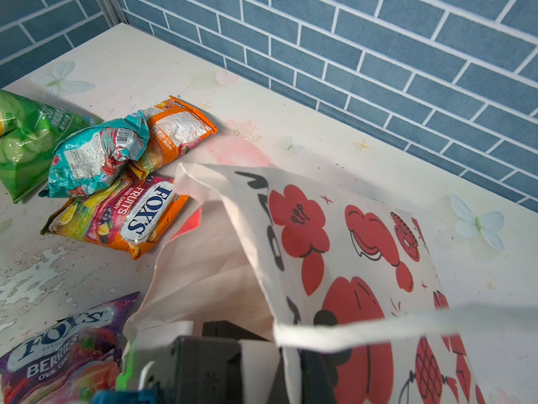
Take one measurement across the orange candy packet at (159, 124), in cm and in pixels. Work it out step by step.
Physical span ≈ 10.1 cm
Edge pixels: (149, 107), (178, 156)
Span in pixels = √((178 − 149)² + (156 − 107)²) = 57 px
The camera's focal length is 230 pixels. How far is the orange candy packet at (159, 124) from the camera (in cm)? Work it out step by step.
Depth = focal length × physical span / span in pixels = 230 × 10.1 / 57 = 40.8 cm
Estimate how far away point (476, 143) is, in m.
0.423
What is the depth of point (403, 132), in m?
0.475
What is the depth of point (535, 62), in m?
0.310
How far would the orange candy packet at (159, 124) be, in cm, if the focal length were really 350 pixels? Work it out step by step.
Depth = focal length × physical span / span in pixels = 350 × 10.1 / 57 = 62.0 cm
